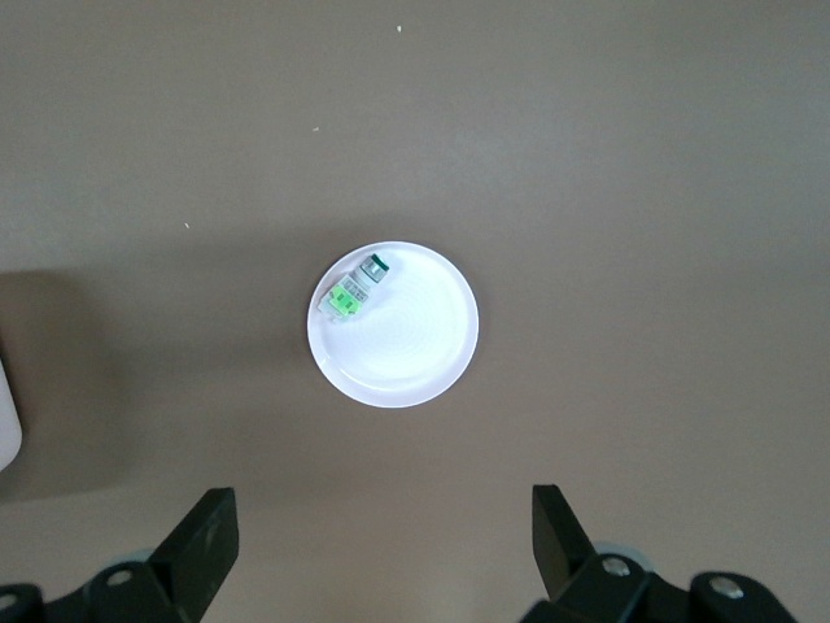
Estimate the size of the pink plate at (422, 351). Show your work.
Actual size: about 18.7 cm
Edges: (306, 325), (479, 325)
Size in pixels = 479 - 306 = 173 px
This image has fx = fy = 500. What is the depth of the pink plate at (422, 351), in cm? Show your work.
Depth = focal length * actual size / size in pixels = 500 * 18.7 / 173 = 54.0 cm
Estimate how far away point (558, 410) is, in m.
0.595
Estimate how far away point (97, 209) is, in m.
0.513
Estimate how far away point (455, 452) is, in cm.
59.8
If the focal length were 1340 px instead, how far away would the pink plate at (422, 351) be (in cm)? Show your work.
Depth = focal length * actual size / size in pixels = 1340 * 18.7 / 173 = 144.8 cm
